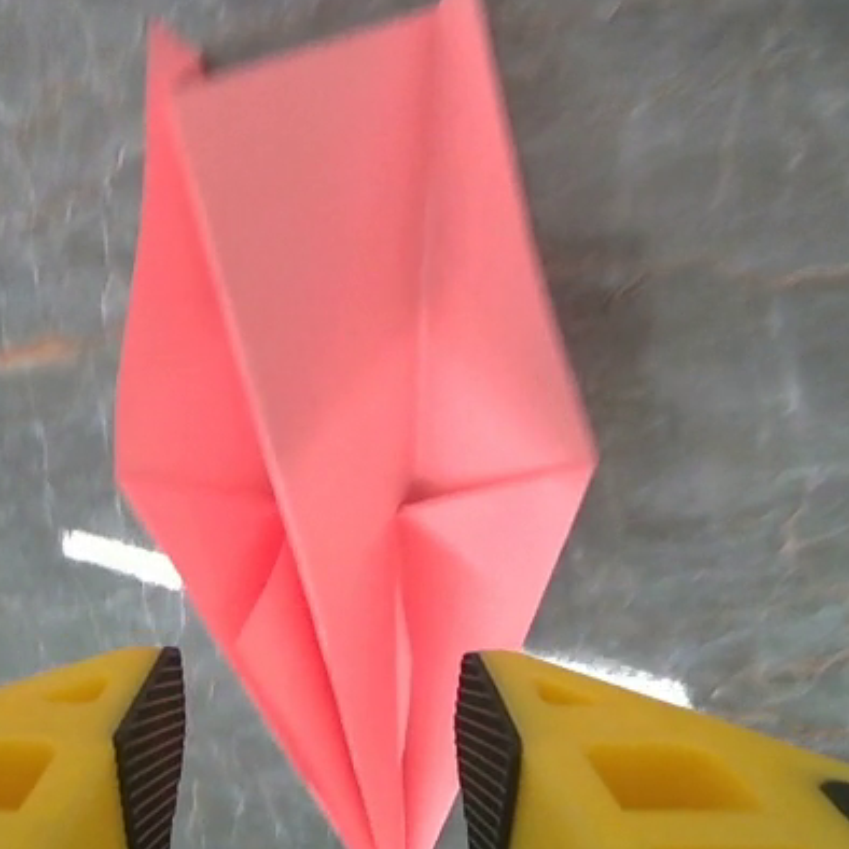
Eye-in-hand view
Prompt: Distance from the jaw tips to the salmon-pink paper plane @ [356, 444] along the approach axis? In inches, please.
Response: ~3.0 in.

